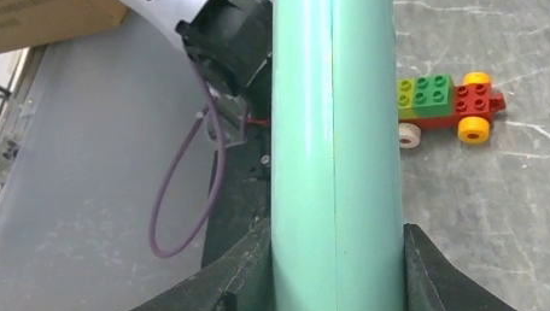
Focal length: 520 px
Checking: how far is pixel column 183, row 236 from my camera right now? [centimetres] approx. 58.3 cm
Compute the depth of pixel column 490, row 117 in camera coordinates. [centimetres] approx. 43.7 cm
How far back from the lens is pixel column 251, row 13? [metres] approx. 0.489 m
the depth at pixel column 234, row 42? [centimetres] approx. 48.5 cm
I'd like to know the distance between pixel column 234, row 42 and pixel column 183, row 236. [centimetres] approx. 22.1 cm
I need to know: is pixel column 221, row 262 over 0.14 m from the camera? nope
